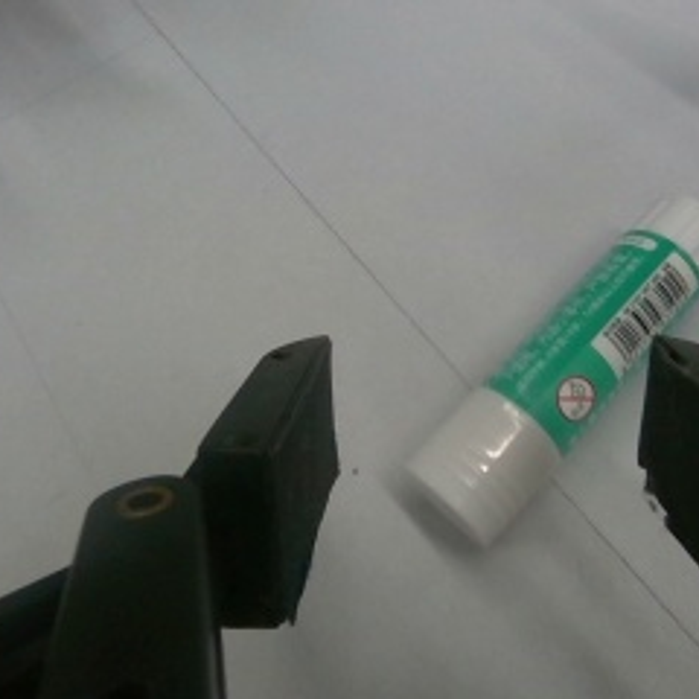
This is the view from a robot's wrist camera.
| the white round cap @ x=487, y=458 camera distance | 13.3 centimeters |
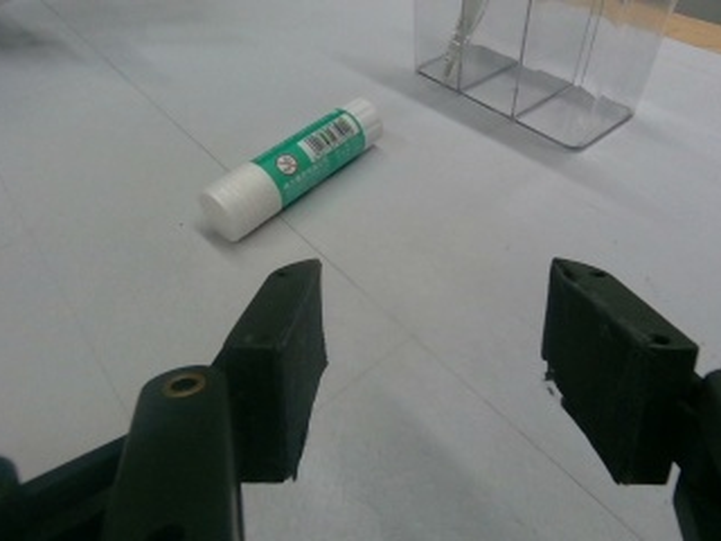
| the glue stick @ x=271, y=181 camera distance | 21.1 centimeters |
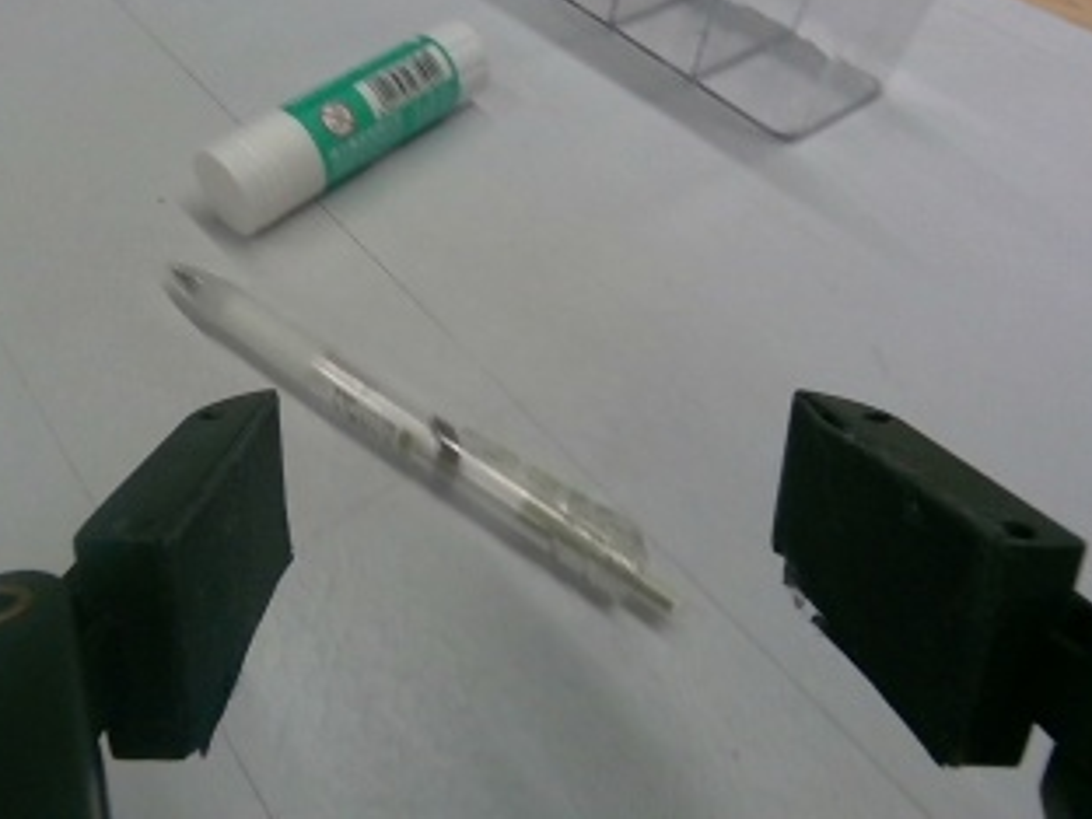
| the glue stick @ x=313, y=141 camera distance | 20.7 centimeters |
